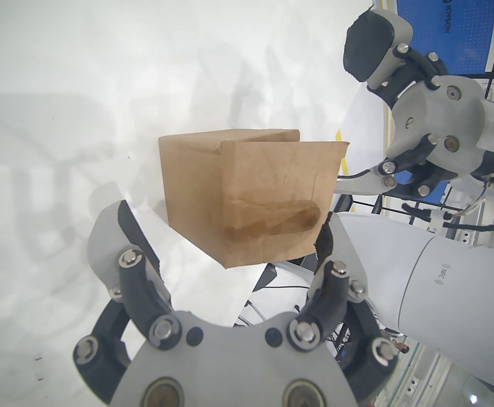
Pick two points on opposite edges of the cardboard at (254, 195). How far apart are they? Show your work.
Actual size ≈ 12.9 cm
Edge pixels: (166, 204), (334, 188)
Size in pixels = √((334 − 166)² + (204 − 188)²) = 169 px
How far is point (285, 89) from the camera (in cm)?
23.8
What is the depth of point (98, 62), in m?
0.106
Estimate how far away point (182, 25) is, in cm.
13.3
